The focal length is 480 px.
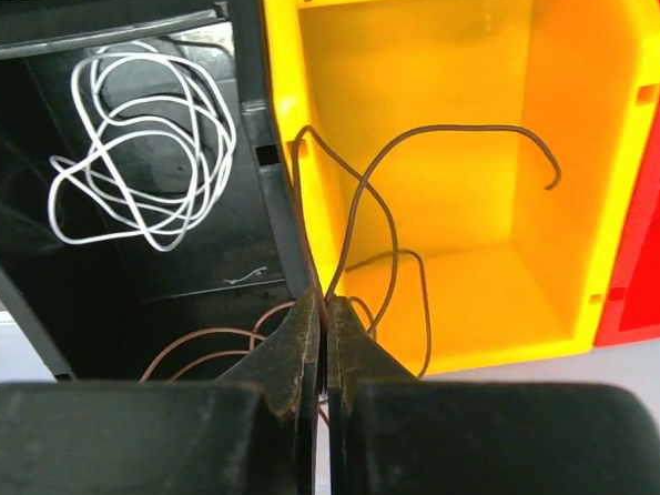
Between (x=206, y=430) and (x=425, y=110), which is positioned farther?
(x=425, y=110)

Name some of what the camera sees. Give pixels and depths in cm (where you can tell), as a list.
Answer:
- yellow bin (637, 88): 15.1 cm
- white wire (138, 188)
- brown wire (437, 129)

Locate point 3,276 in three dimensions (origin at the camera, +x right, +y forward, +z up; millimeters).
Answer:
(-124, 182, -11)

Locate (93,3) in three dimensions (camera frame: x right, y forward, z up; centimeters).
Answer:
(-8.4, 16.8, 8.6)

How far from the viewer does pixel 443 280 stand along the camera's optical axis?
26.3 cm

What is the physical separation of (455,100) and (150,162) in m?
0.151

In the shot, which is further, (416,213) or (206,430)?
(416,213)

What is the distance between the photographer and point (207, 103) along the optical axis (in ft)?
0.703

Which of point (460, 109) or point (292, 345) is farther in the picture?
point (460, 109)

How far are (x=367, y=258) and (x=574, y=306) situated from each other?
10.9 cm

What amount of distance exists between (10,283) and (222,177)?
9.8 cm

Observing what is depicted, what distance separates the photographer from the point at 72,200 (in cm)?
21.7

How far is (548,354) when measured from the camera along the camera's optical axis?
0.734 ft

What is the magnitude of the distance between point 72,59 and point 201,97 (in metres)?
0.055

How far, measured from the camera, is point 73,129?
21.8 centimetres

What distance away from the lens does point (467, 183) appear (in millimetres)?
258

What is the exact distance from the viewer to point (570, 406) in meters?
0.033

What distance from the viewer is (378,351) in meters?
0.094
